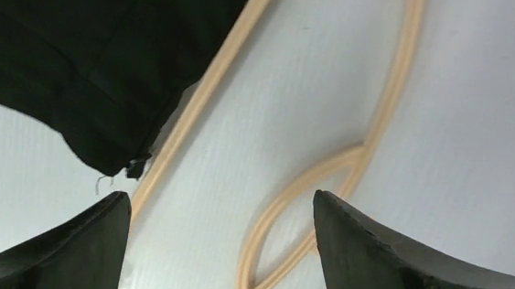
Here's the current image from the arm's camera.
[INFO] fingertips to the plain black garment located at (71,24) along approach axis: 5 in
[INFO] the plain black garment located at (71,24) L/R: left
